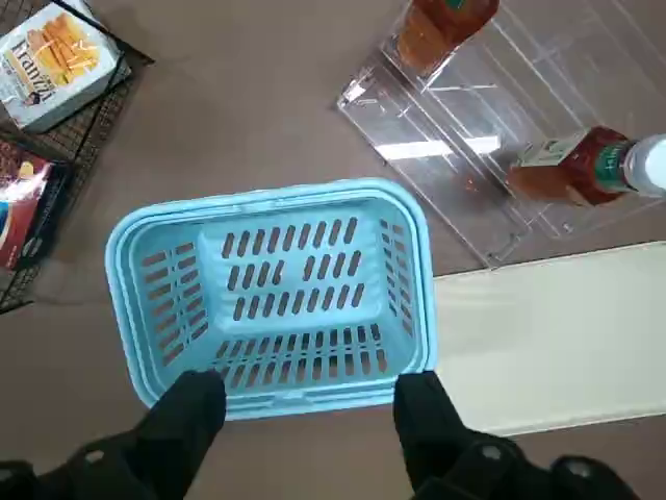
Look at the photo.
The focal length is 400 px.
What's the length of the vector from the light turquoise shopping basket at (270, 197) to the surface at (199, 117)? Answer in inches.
It's about 9.4 inches.
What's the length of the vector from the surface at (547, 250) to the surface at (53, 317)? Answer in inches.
It's about 28.8 inches.
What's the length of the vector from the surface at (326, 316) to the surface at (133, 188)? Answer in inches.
It's about 12.9 inches.
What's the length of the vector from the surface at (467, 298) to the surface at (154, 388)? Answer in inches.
It's about 16.6 inches.
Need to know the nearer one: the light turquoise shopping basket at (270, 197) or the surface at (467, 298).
Looks like the light turquoise shopping basket at (270, 197).
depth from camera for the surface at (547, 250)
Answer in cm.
Maybe 56.9 centimetres.
